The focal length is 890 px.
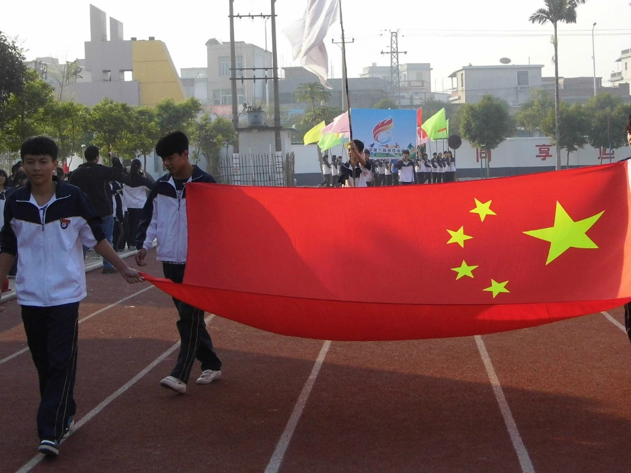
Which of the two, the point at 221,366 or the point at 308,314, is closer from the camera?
the point at 308,314

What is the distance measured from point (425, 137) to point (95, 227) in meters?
32.8

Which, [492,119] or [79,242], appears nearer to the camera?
[79,242]

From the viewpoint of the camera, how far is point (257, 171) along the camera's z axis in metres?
28.8

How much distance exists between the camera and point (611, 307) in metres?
5.28

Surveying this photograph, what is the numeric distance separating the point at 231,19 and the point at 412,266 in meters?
33.0

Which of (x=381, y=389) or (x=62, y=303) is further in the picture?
(x=381, y=389)

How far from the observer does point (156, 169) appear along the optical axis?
39098 millimetres

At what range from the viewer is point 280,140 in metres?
34.9

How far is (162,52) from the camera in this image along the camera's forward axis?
227 ft

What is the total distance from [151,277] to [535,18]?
2001 inches

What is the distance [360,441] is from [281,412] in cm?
88

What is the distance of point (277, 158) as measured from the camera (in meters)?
28.9

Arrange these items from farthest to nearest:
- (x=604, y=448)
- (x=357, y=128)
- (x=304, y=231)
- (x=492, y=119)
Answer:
(x=492, y=119) > (x=357, y=128) > (x=304, y=231) > (x=604, y=448)

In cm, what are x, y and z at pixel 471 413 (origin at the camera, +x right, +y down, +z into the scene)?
(106, 120, 603)

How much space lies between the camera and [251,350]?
8.36 m

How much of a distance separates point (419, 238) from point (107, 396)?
2652 millimetres

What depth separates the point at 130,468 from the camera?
17.1 ft

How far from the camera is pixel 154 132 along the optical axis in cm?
3947

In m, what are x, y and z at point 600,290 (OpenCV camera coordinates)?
(1.83, 0.35, 5.64)

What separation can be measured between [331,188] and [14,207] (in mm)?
2180

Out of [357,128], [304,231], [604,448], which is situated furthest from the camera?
[357,128]

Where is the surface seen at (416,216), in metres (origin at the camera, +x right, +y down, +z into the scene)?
(0.74, -0.14, 6.39)
